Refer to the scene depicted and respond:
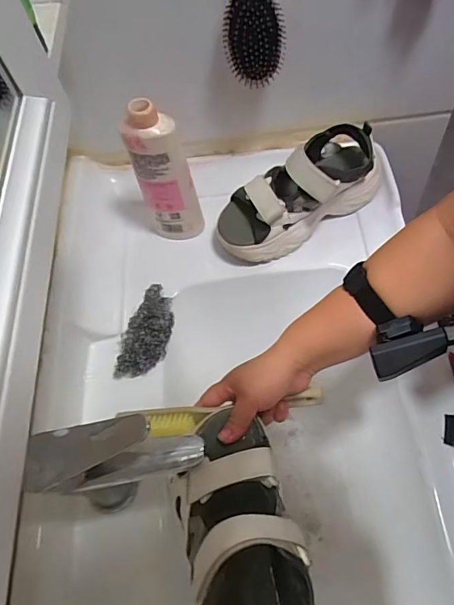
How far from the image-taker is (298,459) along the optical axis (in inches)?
22.76

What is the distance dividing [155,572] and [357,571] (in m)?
0.224

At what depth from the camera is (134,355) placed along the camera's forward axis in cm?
55.8

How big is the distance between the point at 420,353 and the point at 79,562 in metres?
0.389

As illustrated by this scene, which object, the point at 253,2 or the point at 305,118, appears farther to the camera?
the point at 305,118

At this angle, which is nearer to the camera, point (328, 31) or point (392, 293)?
point (392, 293)

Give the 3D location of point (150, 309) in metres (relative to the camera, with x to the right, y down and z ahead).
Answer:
(-0.088, 0.009, 0.559)

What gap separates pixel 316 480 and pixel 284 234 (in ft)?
1.059

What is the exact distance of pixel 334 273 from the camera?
610 mm

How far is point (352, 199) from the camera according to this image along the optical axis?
615mm

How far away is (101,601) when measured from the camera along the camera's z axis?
0.452 metres

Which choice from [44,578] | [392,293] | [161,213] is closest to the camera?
[392,293]

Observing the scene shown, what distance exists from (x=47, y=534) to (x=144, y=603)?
0.117 metres

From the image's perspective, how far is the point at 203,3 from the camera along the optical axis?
0.599 metres

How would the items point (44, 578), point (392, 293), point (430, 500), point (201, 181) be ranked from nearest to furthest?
point (392, 293), point (44, 578), point (430, 500), point (201, 181)

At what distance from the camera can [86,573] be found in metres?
0.461

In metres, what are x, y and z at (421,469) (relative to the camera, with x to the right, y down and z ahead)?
(0.240, 0.205, 0.516)

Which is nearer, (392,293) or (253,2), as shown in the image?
(392,293)

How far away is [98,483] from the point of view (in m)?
0.392

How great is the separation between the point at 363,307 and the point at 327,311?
3.8cm

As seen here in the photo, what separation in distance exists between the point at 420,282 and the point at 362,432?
26.4 cm

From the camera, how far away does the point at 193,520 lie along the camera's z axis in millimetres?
391

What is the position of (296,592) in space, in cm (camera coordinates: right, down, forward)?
(5.7, 23.3, 35.3)
